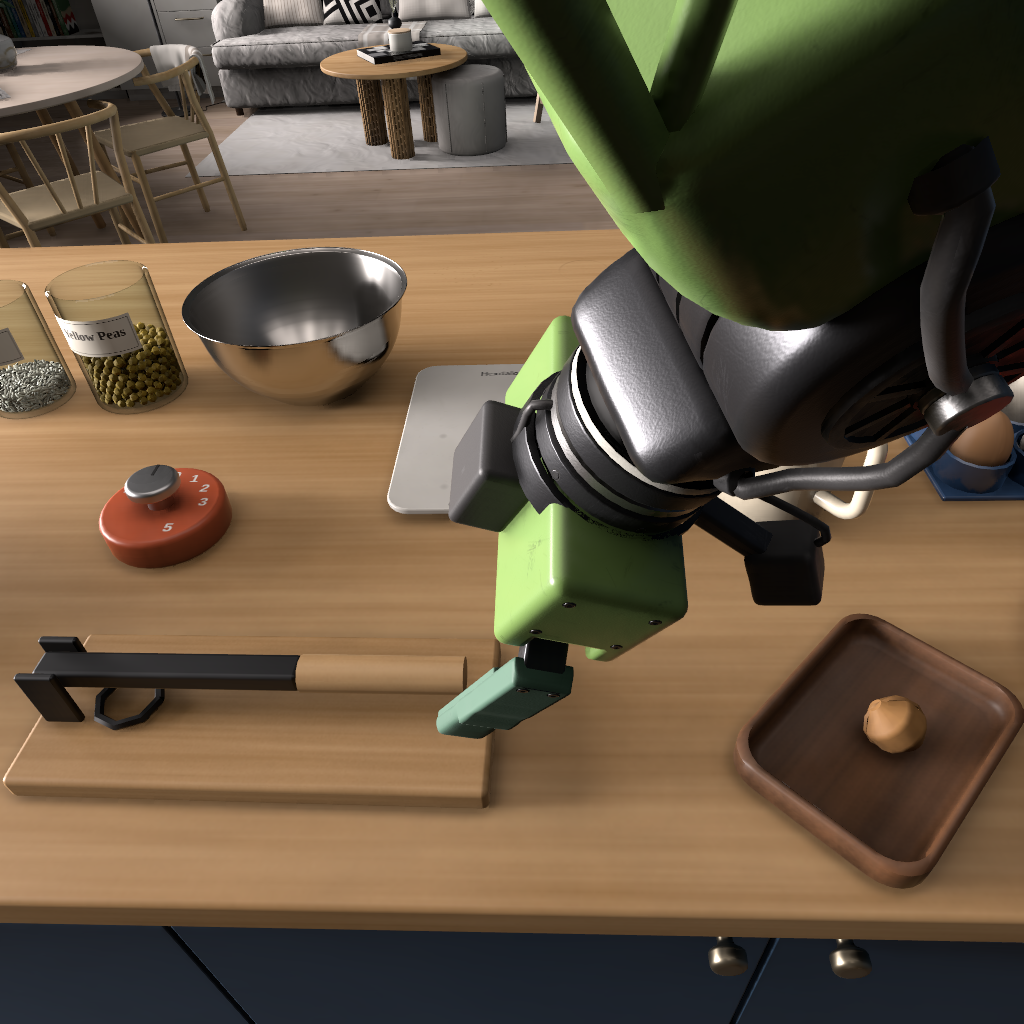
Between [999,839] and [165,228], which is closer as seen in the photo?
[999,839]

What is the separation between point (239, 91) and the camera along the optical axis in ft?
16.59

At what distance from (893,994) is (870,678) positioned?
0.24 meters

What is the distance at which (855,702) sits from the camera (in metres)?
0.46

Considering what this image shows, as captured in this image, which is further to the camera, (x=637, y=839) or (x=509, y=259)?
(x=509, y=259)

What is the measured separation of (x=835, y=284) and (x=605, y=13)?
6.6cm

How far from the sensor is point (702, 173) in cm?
8.4

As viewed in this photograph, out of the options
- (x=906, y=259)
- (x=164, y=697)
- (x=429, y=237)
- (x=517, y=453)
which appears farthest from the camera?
(x=429, y=237)

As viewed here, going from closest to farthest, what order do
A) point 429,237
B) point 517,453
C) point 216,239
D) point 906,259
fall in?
point 906,259, point 517,453, point 429,237, point 216,239

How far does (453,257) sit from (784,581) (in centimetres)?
83.5

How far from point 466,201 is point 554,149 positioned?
2.932 ft

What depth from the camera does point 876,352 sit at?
135 mm

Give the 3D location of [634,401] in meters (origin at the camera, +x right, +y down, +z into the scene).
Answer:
(0.032, -0.029, 0.201)

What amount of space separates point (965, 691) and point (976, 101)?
0.46 m

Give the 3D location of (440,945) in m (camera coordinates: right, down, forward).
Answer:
(-0.047, 0.284, 0.497)

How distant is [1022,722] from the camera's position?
42.7 centimetres

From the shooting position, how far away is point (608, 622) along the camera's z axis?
239mm

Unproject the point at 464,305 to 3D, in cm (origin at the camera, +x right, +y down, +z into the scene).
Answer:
(-5.6, -24.4, 89.4)

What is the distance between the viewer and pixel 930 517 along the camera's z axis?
0.59 meters

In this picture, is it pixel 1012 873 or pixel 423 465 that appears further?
pixel 423 465

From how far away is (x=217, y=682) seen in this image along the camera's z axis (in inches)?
17.08

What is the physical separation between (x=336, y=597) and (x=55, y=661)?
0.583 feet

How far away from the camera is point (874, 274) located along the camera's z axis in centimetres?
11.8
